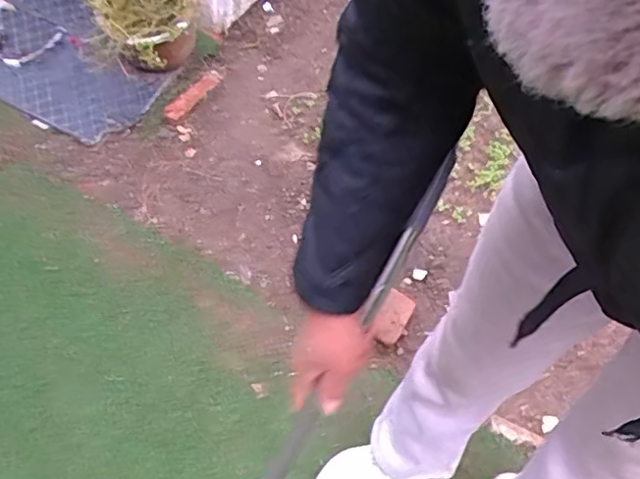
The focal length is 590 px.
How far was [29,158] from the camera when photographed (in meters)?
1.596

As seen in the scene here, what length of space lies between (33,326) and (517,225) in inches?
42.52

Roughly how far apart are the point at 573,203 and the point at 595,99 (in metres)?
0.137

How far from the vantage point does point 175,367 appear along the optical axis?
126.0 cm

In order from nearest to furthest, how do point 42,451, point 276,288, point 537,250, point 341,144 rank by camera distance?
point 341,144 → point 537,250 → point 42,451 → point 276,288

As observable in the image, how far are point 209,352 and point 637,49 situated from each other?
1225 mm

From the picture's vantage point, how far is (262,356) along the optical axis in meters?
1.295

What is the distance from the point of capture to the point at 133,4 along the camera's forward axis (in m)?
1.614

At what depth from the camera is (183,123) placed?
64.47 inches

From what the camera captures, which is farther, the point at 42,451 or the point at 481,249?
the point at 42,451

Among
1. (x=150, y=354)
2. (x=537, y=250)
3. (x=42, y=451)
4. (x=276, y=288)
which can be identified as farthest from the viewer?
(x=276, y=288)

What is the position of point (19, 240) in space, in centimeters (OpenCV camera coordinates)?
(-73.3, 0.4, 143.2)

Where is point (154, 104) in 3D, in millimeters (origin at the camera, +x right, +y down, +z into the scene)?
(-470, -383, 1671)

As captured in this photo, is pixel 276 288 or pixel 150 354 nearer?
pixel 150 354

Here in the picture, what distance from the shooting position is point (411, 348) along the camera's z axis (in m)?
1.353

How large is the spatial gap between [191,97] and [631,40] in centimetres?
162.9

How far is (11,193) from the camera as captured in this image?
4.996 feet

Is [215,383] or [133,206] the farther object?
[133,206]

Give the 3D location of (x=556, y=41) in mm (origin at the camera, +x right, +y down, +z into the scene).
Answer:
(66, -55, 164)

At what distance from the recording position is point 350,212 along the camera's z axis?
0.489 metres

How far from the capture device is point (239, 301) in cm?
138.2

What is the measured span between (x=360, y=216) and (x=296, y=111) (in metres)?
1.252

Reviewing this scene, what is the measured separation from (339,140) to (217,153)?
3.758ft
